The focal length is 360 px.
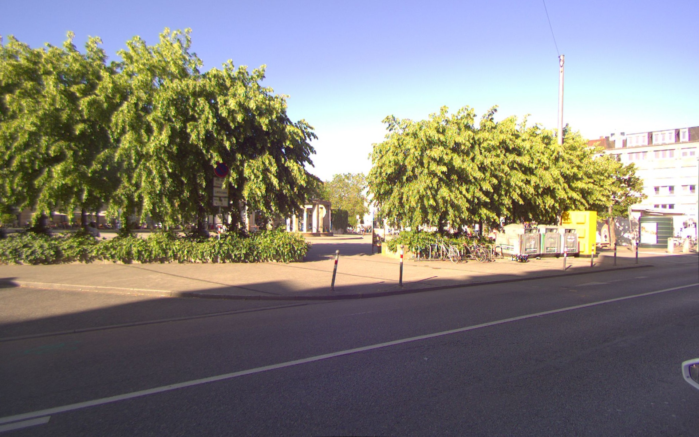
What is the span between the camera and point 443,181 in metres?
16.2

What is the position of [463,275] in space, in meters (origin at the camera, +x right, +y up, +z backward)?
(3.46, -1.63, -11.12)

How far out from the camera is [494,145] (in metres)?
17.5

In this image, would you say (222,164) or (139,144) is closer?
(139,144)

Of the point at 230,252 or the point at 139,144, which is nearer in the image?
the point at 139,144

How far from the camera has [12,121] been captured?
433 inches

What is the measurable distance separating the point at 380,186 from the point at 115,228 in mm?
11017

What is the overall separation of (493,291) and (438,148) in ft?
26.6

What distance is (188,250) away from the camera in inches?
519

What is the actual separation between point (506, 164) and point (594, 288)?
1001 cm

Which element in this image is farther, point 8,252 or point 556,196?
point 556,196

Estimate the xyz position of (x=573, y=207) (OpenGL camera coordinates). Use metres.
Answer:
(12.68, 0.74, -20.49)

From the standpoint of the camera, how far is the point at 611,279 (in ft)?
35.2

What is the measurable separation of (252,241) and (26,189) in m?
7.51

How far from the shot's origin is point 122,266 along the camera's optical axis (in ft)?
37.0

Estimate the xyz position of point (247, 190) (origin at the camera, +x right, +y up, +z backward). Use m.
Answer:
(-3.81, 1.08, -13.03)

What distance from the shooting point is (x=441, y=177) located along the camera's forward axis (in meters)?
16.3

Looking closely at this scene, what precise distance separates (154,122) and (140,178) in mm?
1815

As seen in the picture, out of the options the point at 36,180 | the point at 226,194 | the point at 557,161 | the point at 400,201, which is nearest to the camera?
the point at 36,180

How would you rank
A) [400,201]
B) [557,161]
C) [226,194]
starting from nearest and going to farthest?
[226,194]
[400,201]
[557,161]

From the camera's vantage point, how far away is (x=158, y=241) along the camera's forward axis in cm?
1290

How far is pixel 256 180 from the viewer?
43.8 ft

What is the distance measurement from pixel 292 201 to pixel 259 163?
2563mm
